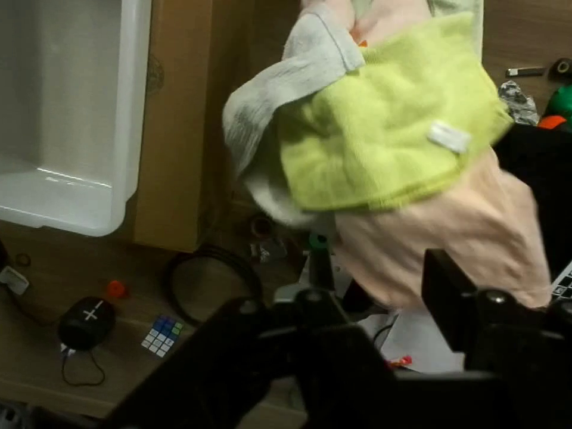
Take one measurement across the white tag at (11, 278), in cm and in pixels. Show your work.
True size ≈ 6.4 cm
Edges: (1, 271), (25, 289)
Size in pixels = √((25 - 1)² + (289 - 271)²) = 30 px
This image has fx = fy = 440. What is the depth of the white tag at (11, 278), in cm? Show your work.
Distance from the camera = focal length × true size / size in pixels = 440 × 6.4 / 30 = 93.9 cm
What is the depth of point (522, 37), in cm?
71.0
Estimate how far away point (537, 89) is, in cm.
74.1
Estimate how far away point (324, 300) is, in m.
0.125
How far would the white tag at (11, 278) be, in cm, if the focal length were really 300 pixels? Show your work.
Distance from the camera = focal length × true size / size in pixels = 300 × 6.4 / 30 = 64.0 cm
